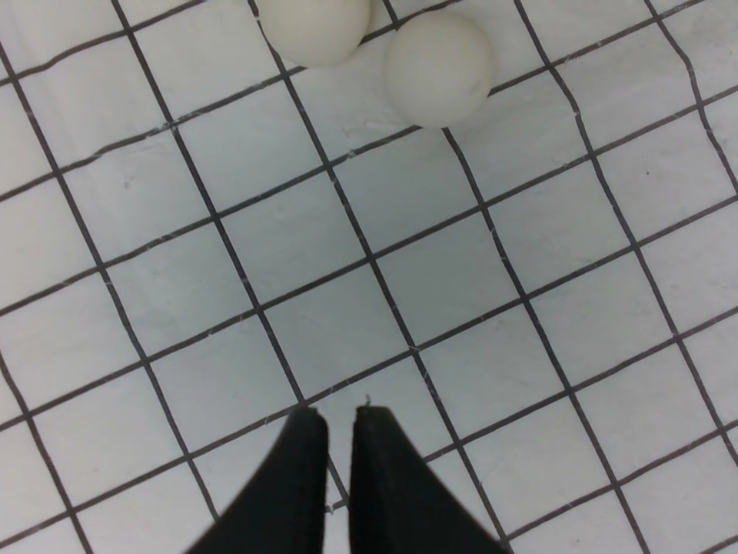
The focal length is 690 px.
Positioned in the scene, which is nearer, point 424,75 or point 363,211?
point 424,75

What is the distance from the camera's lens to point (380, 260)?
0.871 feet

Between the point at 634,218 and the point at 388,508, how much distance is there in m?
0.23

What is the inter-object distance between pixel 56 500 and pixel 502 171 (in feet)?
0.68

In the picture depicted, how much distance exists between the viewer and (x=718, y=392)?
277 mm

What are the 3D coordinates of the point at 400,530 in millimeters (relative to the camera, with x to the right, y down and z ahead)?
(3, 28, 77)

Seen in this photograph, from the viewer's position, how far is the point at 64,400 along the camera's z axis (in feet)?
0.82

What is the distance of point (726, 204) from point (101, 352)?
0.25 m

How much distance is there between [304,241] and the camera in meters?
0.26

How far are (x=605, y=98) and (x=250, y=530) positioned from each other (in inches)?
9.75

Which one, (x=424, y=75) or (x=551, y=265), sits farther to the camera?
(x=551, y=265)

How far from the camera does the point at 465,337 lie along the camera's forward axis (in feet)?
0.88

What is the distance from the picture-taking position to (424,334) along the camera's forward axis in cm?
26.6

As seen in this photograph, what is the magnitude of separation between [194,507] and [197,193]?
0.12 metres

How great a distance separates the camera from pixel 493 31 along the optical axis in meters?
0.28

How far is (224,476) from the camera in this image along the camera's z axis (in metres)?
0.26

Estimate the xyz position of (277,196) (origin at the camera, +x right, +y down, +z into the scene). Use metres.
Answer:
(-0.035, -0.031, 0.263)

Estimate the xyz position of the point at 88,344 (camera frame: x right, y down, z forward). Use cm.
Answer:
(-10.4, 2.5, 25.3)

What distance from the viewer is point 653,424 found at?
27.3 cm

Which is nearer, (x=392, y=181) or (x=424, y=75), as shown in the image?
(x=424, y=75)

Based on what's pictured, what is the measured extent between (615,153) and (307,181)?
120mm
